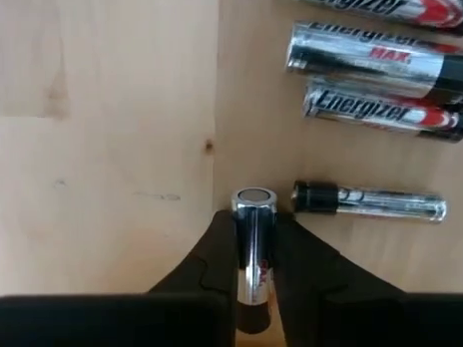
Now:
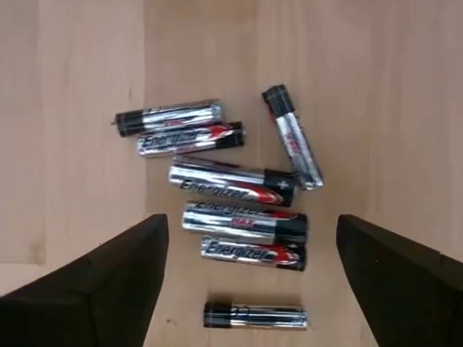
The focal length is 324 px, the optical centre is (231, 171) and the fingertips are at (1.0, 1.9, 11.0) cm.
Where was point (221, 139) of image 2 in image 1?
out of view
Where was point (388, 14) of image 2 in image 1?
out of view
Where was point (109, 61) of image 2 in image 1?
out of view
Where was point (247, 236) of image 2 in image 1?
[389, 81]
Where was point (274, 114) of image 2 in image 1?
out of view
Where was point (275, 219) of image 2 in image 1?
[442, 54]
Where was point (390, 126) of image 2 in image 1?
out of view
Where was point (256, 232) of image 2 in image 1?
[406, 75]
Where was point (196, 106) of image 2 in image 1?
out of view
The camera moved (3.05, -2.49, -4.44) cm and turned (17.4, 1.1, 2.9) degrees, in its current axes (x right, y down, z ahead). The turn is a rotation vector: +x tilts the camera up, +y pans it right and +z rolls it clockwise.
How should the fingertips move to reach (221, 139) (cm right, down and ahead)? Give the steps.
In image 1: out of view, so can't triangulate
Depth ≈ 12.8 cm
Right of the camera = (x - centre x) * depth / focal length = (221 - 231) * 12.8 / 324 = -0.4 cm
Down from the camera = (y - centre y) * depth / focal length = (139 - 171) * 12.8 / 324 = -1.3 cm
Offset = (right, down, depth) - fingertips = (-0.4, -1.3, 12.8) - (1.0, 1.9, 11.0) = (-1.4, -3.2, 1.8) cm
Would closing now pinch that exact spot? no
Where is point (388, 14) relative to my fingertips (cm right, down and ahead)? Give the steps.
In image 1: out of view, so can't triangulate
Depth ≈ 12.7 cm
Right of the camera = (x - centre x) * depth / focal length = (388 - 231) * 12.7 / 324 = 6.2 cm
Down from the camera = (y - centre y) * depth / focal length = (14 - 171) * 12.7 / 324 = -6.2 cm
Offset = (right, down, depth) - fingertips = (6.2, -6.2, 12.7) - (1.0, 1.9, 11.0) = (5.2, -8.1, 1.7) cm
Would closing now pinch that exact spot? no
